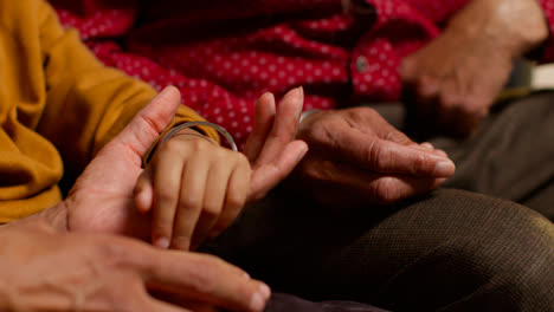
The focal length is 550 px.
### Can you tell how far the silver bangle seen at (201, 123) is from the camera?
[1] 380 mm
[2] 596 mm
[1] 380 mm

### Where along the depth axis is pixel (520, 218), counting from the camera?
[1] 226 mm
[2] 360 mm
[2] 360 mm

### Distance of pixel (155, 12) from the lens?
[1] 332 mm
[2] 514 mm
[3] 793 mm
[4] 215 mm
[2] 514 mm

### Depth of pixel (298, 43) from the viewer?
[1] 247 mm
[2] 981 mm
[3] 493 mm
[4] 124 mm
[3] 493 mm

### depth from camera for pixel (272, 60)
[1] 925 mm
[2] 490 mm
[2] 490 mm

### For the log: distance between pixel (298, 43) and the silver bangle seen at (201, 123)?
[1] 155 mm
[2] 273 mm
[1] 155 mm

